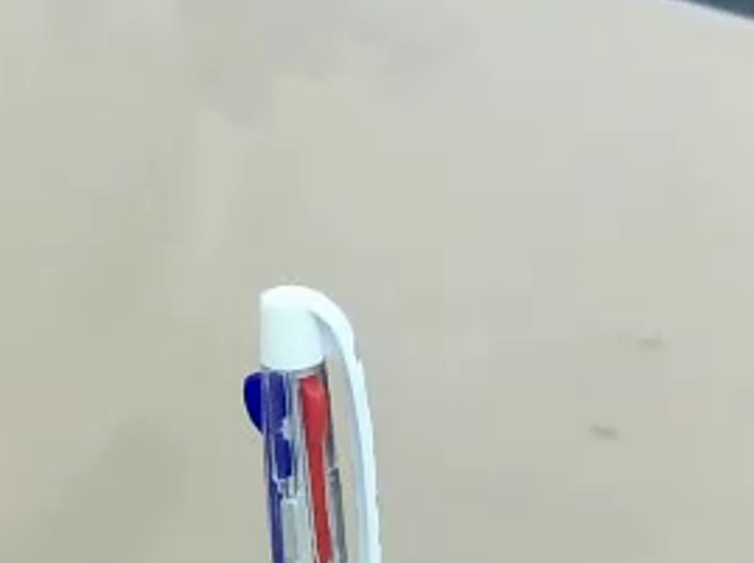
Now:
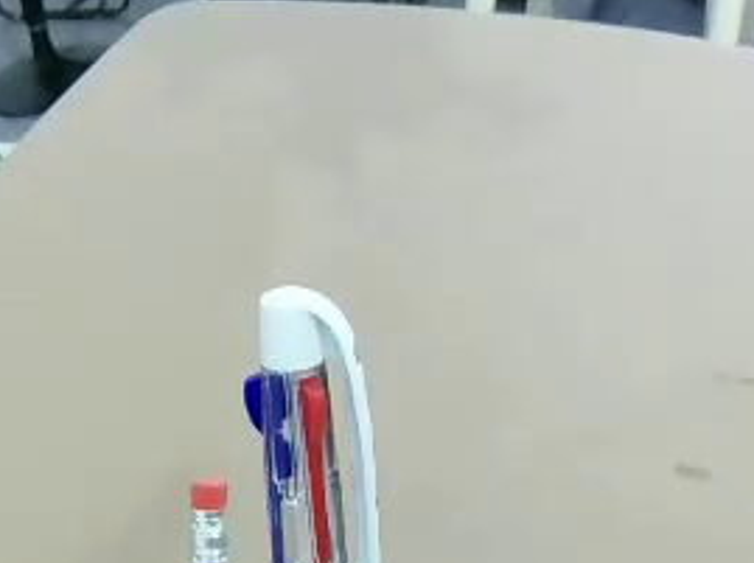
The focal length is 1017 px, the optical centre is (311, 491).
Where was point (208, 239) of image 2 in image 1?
[117, 188]
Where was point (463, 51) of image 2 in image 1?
out of view
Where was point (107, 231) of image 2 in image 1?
[13, 177]
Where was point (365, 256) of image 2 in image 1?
[274, 209]
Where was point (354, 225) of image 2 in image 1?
[261, 176]
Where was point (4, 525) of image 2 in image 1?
out of view
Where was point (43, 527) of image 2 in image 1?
out of view
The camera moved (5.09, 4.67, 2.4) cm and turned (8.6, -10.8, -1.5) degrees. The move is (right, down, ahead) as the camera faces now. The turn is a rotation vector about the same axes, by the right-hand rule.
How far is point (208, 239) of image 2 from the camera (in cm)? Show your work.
Same point in image 1: (117, 188)
Lens distortion: too large to triangulate
Depth by eye ≈ 48.5 cm
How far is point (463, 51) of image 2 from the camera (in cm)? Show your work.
Same point in image 1: out of view, so can't triangulate
Depth by eye ≈ 58.5 cm
